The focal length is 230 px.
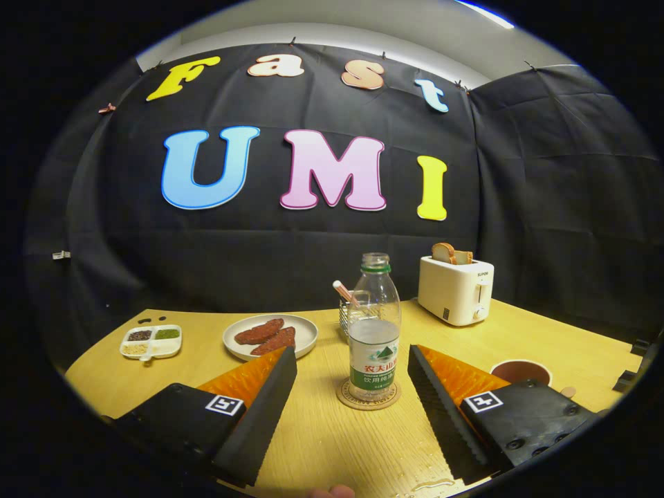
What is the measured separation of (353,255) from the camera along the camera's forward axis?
699 millimetres

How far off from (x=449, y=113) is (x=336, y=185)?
80.2 cm

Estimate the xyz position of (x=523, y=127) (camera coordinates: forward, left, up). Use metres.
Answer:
(0.676, -0.953, 0.756)

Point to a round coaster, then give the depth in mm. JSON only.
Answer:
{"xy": [368, 399], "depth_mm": 218}

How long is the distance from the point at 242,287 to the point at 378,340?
0.49 meters

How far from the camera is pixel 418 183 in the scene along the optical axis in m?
0.77

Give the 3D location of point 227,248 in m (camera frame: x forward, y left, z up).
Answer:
(0.579, 0.290, 0.004)

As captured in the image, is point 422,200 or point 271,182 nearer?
point 271,182

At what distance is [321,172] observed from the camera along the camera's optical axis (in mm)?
646

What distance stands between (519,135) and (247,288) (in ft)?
4.69

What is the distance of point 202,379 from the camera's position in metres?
0.24

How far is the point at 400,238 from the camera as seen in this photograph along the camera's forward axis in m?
0.75

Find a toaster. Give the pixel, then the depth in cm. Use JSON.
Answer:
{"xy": [456, 290], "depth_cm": 44.3}

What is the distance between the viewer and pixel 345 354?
1.155 ft

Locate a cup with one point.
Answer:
[521, 371]

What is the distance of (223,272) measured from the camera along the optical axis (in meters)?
0.58

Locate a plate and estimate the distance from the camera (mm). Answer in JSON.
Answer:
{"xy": [305, 335], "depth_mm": 420}

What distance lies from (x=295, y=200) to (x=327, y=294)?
33.6 cm

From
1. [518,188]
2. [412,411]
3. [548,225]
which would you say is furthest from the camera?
[518,188]

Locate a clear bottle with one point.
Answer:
(373, 328)

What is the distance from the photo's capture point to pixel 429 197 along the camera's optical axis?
0.79 metres

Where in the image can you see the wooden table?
(335, 443)

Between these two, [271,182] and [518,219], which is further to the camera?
[518,219]
